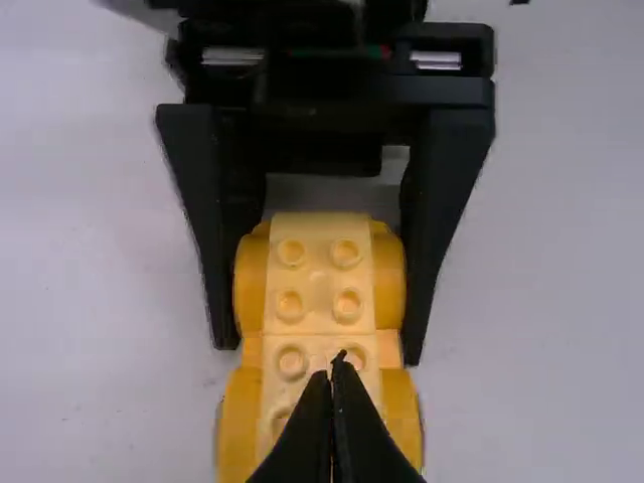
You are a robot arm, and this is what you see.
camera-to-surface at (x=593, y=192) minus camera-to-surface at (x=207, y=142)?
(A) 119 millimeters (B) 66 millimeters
B
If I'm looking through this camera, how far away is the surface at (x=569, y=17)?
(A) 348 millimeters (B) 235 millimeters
B
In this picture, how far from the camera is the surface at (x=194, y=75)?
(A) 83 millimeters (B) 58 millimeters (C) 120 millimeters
C
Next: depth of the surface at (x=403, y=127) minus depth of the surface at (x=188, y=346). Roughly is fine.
-22 millimeters.
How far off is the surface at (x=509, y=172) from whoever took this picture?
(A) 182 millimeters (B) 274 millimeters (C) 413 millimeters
A
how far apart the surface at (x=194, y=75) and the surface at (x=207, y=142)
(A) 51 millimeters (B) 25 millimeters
B
